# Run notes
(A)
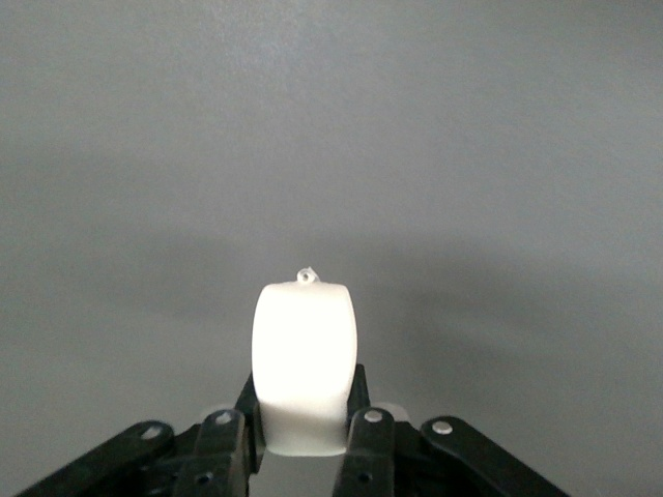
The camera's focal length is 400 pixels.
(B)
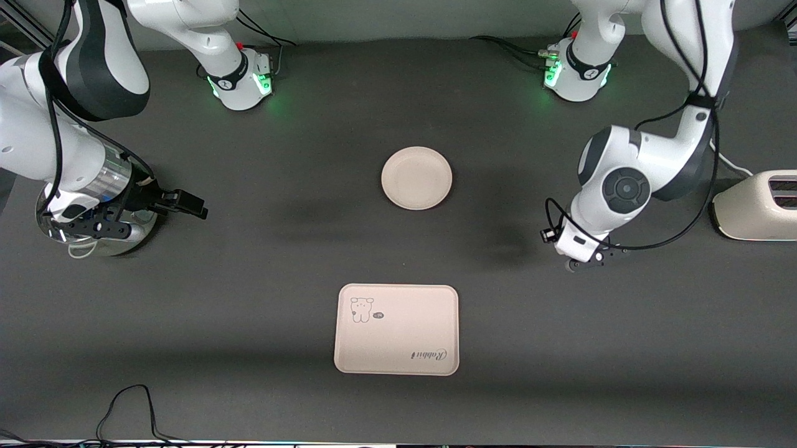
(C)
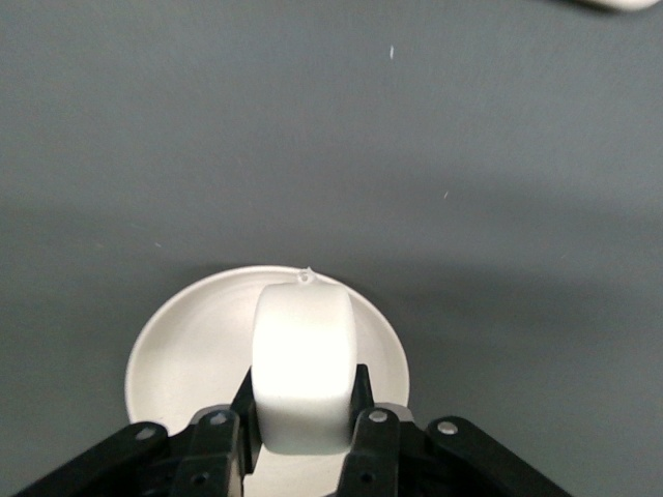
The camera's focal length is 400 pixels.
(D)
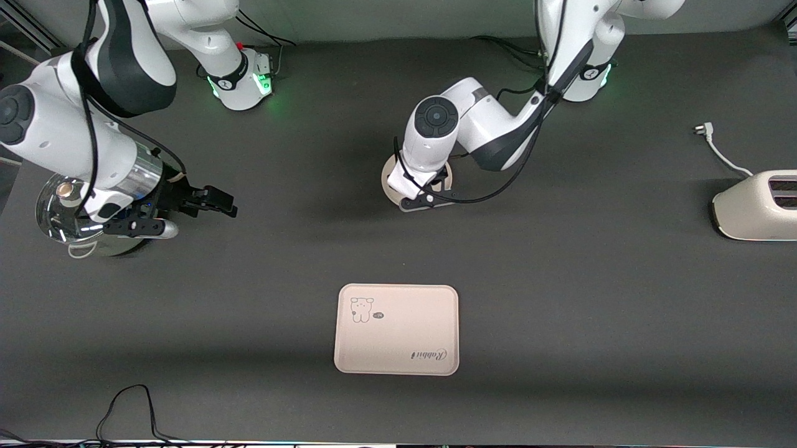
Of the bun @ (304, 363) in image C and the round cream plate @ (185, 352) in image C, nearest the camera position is the bun.
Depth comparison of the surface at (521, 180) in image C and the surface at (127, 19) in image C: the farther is the surface at (521, 180) in image C.
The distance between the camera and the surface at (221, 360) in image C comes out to 30.8 cm.
